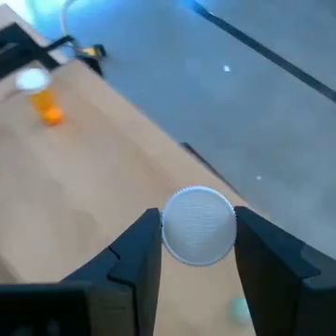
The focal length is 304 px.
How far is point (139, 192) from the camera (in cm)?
29.5
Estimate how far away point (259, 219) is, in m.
0.094
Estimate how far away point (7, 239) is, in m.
0.271
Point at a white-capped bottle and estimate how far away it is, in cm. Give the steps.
Pixel: (195, 224)
Edge pixels: (199, 186), (199, 266)
Apparent span = 266 − 186 = 80 px
Actual span ≈ 2.6 cm
Depth = focal length × actual span ÷ apparent span = 304 × 2.6 ÷ 80 = 9.9 cm
